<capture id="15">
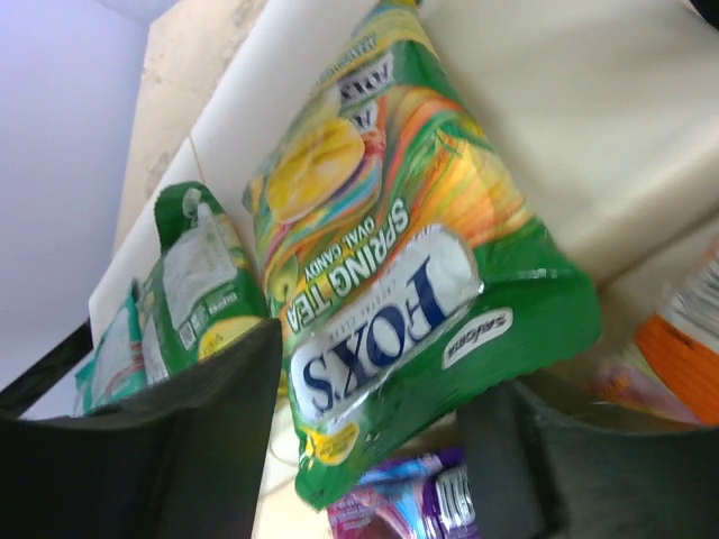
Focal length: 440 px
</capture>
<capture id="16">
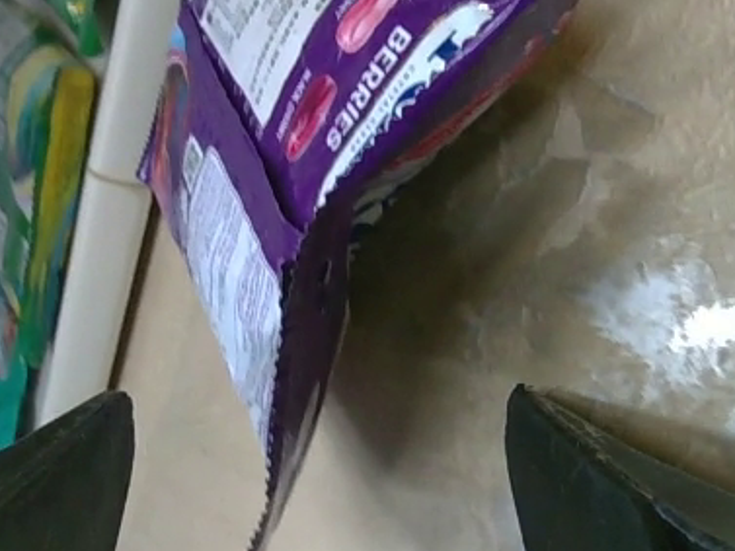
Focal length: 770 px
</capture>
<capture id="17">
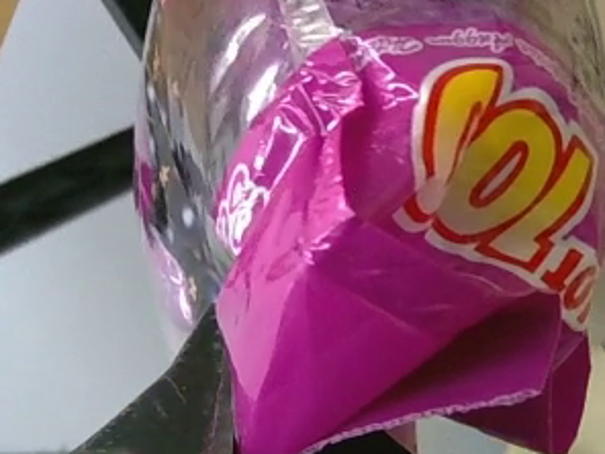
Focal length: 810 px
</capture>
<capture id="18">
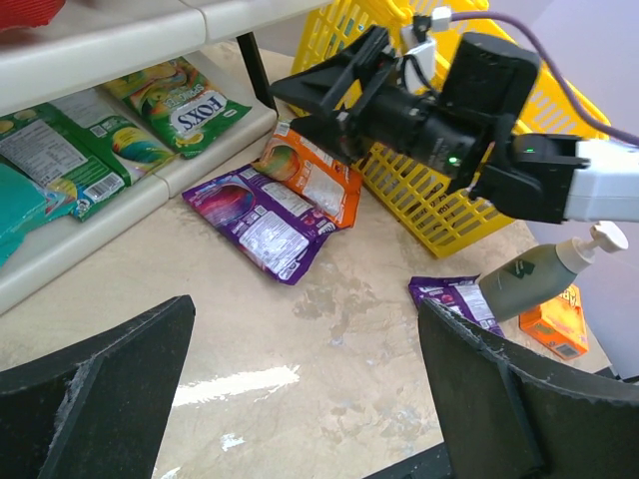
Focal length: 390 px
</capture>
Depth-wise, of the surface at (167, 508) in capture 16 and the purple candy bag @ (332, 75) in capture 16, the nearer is the purple candy bag @ (332, 75) in capture 16.
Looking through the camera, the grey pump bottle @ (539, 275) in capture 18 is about 53.8 centimetres away.
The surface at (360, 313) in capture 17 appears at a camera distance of 7.9 centimetres.
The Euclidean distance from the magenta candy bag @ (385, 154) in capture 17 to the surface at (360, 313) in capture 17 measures 1.6 centimetres.
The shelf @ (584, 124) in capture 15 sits 12.8 centimetres from the camera.
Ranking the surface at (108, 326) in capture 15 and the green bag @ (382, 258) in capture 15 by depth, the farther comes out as the surface at (108, 326) in capture 15.
